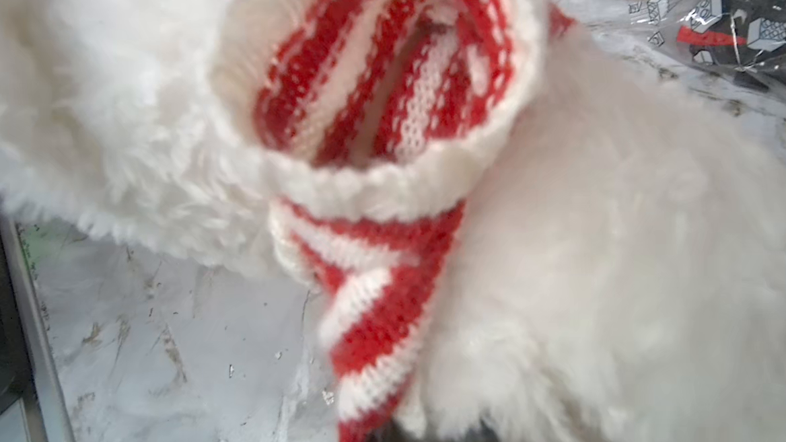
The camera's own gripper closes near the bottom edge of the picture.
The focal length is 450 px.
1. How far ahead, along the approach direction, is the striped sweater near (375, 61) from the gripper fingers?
0.019 metres
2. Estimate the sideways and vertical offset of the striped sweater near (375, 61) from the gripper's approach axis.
0.008 metres left; 0.069 metres up
